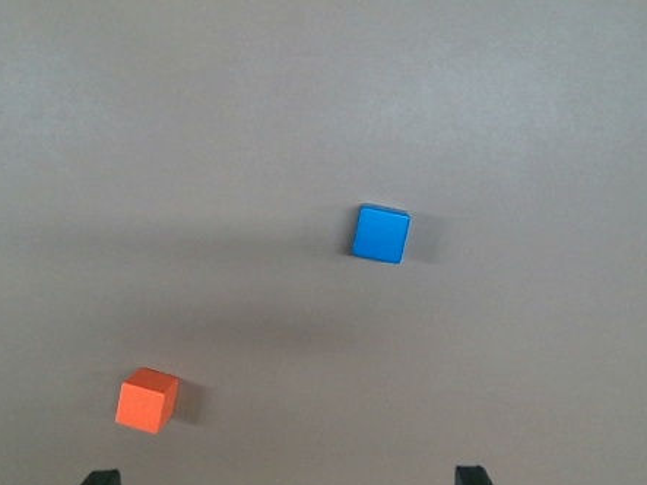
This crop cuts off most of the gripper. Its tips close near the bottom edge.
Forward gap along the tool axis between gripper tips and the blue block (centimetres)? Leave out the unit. 40.3
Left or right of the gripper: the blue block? right
